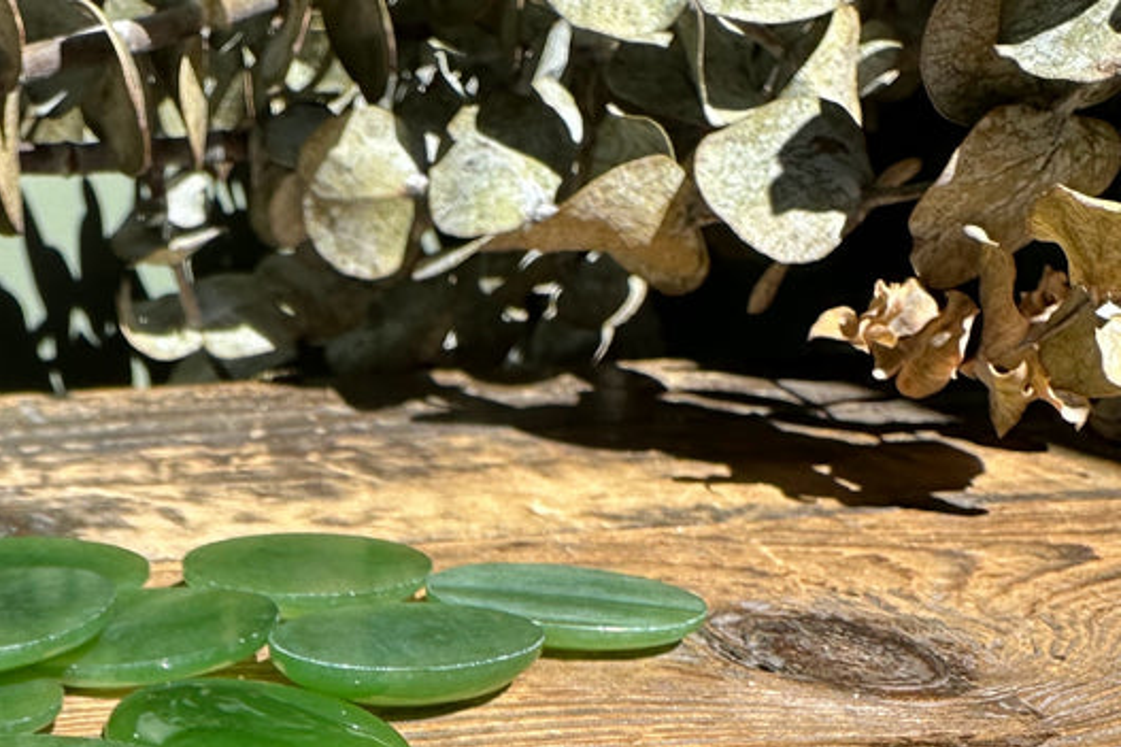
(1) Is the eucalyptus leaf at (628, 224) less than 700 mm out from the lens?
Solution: Yes.
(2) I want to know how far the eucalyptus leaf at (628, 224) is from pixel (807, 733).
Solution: 83 mm.
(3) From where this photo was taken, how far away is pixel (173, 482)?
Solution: 317 mm.
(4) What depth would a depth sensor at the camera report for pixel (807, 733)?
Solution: 252 mm.
